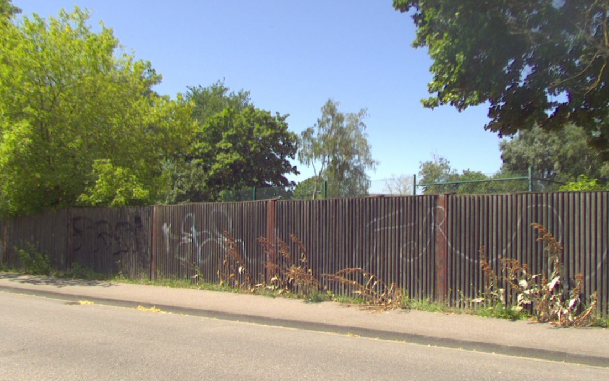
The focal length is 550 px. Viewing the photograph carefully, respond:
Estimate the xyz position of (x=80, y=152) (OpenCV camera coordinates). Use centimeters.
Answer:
(-657, -106, 1605)

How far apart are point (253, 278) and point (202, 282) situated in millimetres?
1597

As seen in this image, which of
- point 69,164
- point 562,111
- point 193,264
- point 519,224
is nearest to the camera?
point 519,224

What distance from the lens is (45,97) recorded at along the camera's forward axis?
16.6 metres

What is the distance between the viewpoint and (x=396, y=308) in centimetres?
1001

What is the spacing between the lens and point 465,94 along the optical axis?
16.0 meters

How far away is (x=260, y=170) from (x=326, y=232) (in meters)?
53.8

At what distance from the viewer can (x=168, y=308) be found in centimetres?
1056

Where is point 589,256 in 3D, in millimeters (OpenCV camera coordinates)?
(4486, 1012, 8755)

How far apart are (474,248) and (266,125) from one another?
58349mm

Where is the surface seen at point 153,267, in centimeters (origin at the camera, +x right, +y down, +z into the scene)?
(-405, 201, 1460)

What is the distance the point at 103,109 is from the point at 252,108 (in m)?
48.9

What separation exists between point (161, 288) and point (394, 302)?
19.9ft

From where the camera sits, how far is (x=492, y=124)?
731 inches

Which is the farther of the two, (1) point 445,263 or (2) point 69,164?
(2) point 69,164

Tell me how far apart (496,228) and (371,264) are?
8.25 ft

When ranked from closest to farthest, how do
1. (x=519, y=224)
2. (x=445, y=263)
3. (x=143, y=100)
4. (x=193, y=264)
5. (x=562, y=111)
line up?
(x=519, y=224) < (x=445, y=263) < (x=193, y=264) < (x=562, y=111) < (x=143, y=100)

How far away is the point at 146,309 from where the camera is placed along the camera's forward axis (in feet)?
35.8

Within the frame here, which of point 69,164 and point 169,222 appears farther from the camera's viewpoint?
point 69,164

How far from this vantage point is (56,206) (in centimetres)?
1812

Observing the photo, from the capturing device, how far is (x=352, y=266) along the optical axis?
11167 millimetres

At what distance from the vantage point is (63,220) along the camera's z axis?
17.1 m

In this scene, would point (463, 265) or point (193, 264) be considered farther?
point (193, 264)
